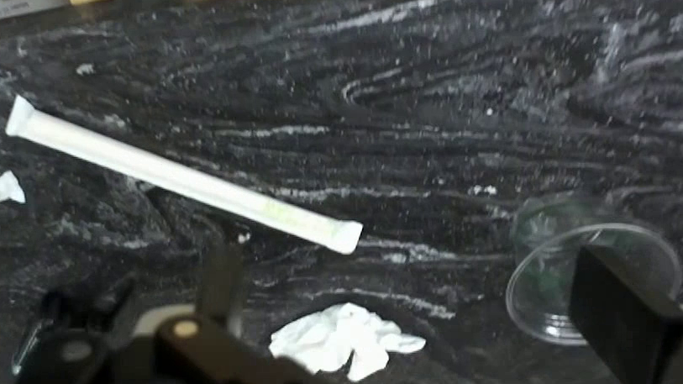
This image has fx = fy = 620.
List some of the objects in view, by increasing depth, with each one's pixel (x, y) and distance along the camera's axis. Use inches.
- clear plastic cup: [548, 233], 16.9 in
- crumpled white tissue: [324, 340], 19.8 in

